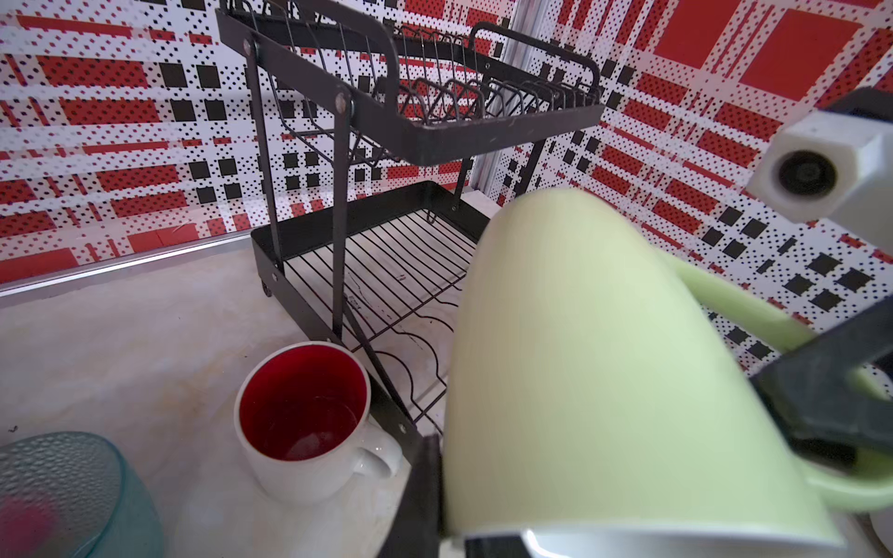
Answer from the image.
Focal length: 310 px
- the dish rack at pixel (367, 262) offset from the fingertips along pointing direction: 34 centimetres
- the white red-lined mug at pixel (311, 440) sideways distance from gripper: left by 12 centimetres
- the white red-lined mug at pixel (311, 440) along-axis offset from the fingertips: 11 centimetres
